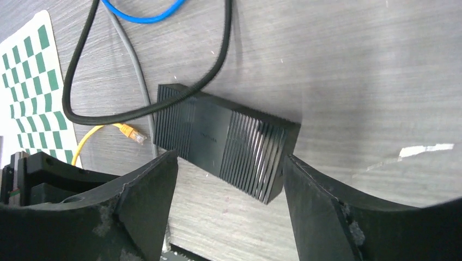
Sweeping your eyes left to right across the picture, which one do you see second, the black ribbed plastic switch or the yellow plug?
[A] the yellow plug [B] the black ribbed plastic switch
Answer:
B
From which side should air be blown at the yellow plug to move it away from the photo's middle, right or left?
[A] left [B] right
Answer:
B
